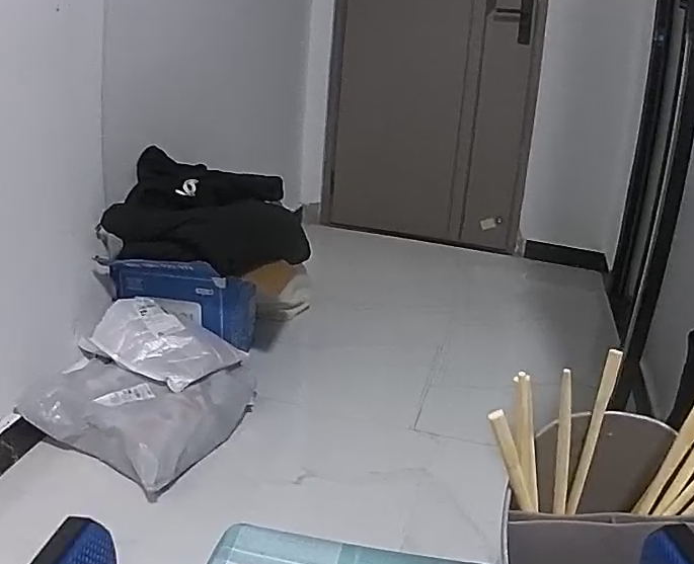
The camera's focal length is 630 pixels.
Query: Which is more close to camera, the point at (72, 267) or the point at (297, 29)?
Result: The point at (72, 267)
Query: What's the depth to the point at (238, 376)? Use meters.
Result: About 1.34 metres
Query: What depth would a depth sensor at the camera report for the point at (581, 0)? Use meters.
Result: About 2.20 metres
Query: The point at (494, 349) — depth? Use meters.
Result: About 1.74 metres
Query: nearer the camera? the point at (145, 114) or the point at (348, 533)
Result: The point at (348, 533)
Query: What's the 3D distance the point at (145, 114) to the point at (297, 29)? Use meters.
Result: About 1.13 metres
